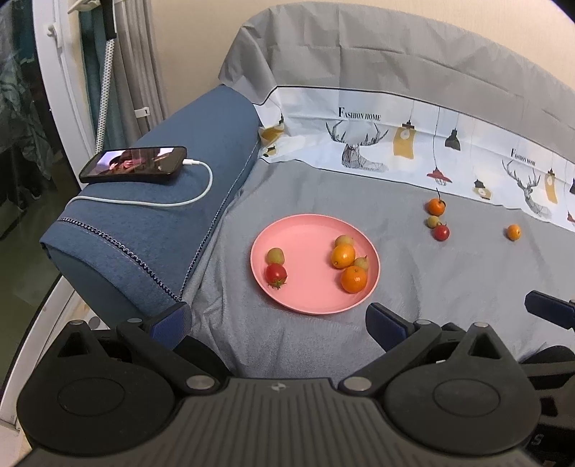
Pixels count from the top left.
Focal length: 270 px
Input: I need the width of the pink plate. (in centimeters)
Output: Looks like 19.8 cm.
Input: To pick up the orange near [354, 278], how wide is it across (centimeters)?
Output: It measures about 3.9 cm.
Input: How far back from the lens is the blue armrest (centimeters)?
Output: It's roughly 25.4 cm from the lens.
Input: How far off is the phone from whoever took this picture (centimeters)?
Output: It's 32.2 cm away.
